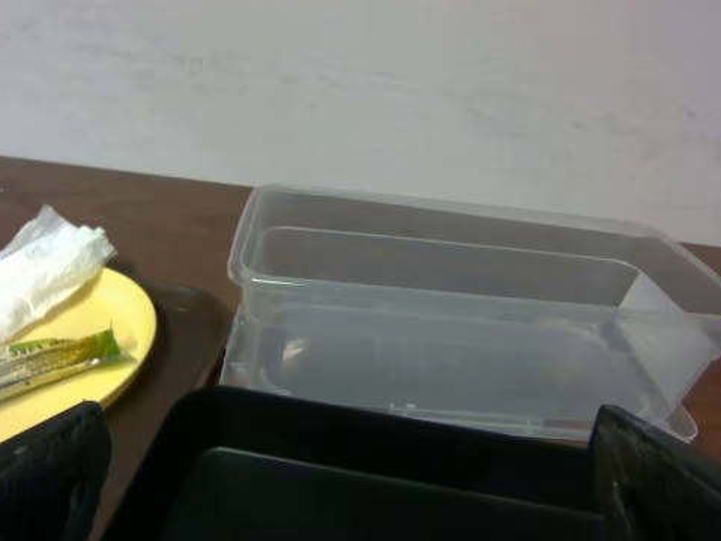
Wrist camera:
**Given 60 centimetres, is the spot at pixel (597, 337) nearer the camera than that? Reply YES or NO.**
YES.

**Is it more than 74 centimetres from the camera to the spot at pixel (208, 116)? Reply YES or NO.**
NO.

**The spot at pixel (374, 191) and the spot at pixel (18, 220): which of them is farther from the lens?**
spot at pixel (374, 191)

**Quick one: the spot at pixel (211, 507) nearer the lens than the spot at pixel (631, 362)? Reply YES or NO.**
YES.

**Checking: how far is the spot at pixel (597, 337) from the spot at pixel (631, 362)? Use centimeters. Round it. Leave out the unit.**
4

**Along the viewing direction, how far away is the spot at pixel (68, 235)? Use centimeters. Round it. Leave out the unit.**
37

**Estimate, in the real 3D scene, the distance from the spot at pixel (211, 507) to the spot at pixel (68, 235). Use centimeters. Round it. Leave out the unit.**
25

